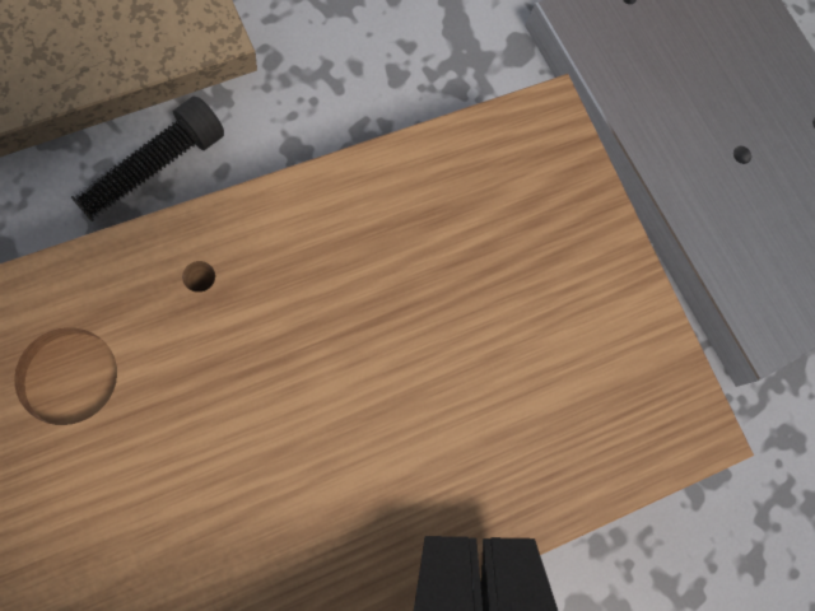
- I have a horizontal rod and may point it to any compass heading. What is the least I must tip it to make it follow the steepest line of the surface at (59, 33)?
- About 0 degrees
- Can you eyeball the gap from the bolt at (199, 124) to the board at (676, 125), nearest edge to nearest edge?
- About 9.1 centimeters
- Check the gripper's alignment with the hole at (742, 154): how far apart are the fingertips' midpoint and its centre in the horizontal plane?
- About 13.5 centimeters
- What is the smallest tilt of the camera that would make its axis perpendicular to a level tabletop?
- About 15 degrees
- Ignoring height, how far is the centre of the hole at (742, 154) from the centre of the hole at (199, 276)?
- About 14.4 centimeters
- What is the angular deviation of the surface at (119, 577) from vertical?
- About 90 degrees
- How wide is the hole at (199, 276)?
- About 0.6 centimeters
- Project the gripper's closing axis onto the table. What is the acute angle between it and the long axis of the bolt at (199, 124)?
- About 44 degrees
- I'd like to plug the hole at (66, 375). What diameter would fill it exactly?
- About 1.9 centimeters
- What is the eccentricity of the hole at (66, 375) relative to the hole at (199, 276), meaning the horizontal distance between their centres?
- About 3.1 centimeters
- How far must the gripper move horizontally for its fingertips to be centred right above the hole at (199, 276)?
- About 7.9 centimeters
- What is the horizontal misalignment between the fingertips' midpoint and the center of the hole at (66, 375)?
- About 8.5 centimeters
